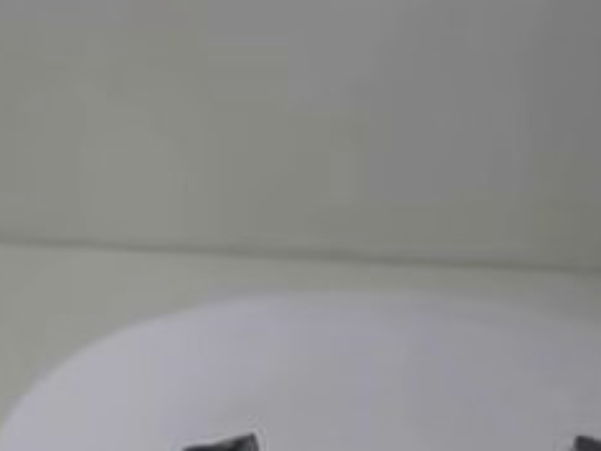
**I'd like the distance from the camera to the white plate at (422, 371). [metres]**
0.440 metres

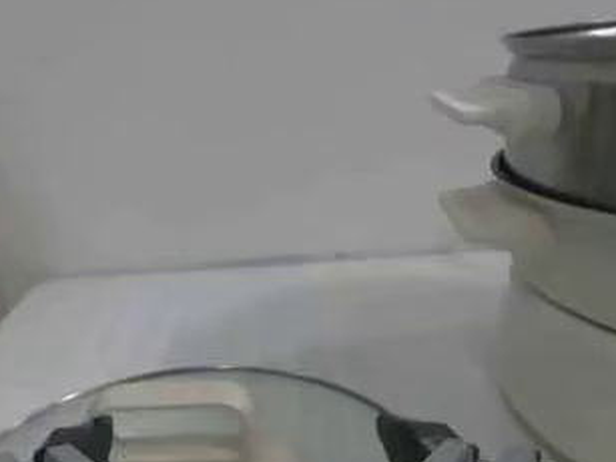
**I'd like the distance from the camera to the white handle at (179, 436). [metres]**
0.330 metres

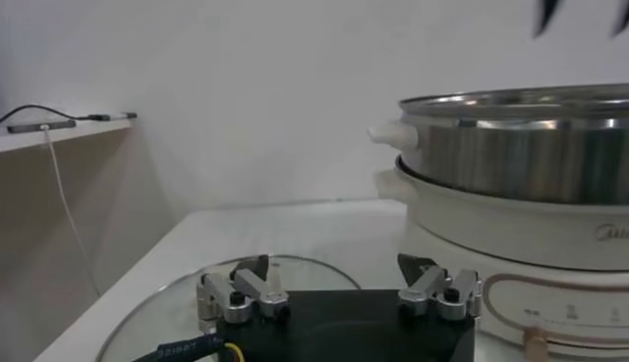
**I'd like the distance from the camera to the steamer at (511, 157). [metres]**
0.251 metres

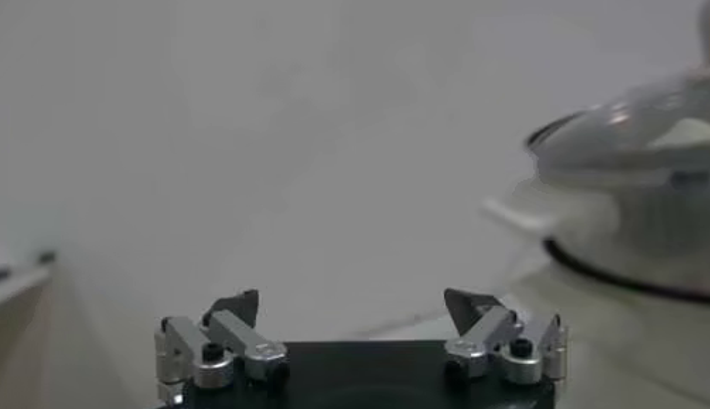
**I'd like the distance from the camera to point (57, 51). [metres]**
0.539 metres

